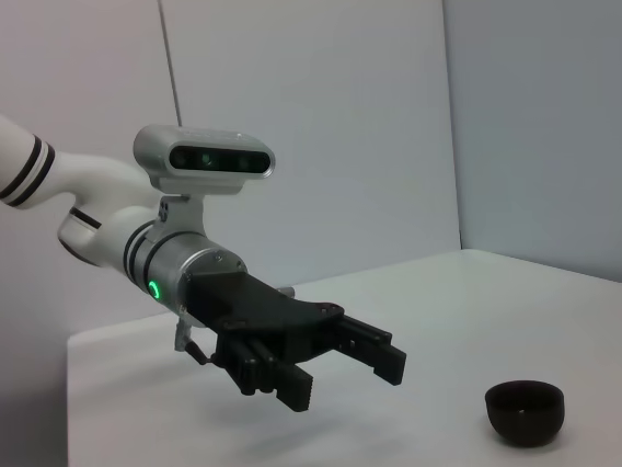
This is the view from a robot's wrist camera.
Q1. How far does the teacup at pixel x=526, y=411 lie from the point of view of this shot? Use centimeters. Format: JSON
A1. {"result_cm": 46.0}

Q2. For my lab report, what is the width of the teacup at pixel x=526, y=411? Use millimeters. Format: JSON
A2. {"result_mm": 49}

